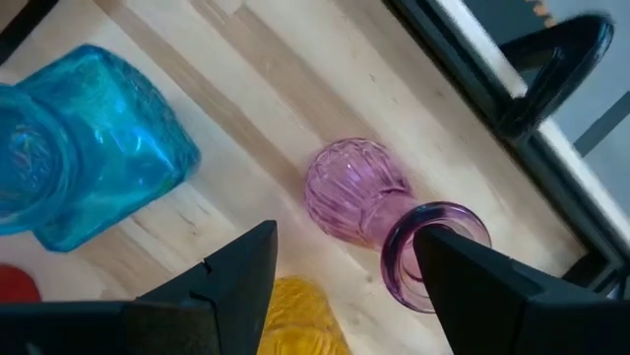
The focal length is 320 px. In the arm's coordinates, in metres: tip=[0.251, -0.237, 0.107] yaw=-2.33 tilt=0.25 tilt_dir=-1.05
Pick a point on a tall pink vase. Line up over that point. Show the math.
Tall pink vase: pixel (354, 192)
Where the gripper would land: (327, 187)
Error right in the picture ≈ 0.017 m
Error up in the picture ≈ -0.003 m
Picture right, in the arm's axes = (cos(yaw), sin(yaw)) = (cos(-2.33), sin(-2.33)) = (-0.688, -0.725)
Picture up, in the arm's axes = (-sin(yaw), cos(yaw)) = (0.725, -0.688)
Move = error right · picture right + error up · picture up = 0.017 · (-0.688, -0.725) + (-0.003) · (0.725, -0.688) = (-0.014, -0.010) m
Target = tip + move = (0.251, -0.237) + (-0.014, -0.010) = (0.237, -0.247) m
Length of the move = √((-0.014)² + (-0.010)²) = 0.017 m
Lined up already (within 0.02 m)? 0.017 < 0.02, so yes
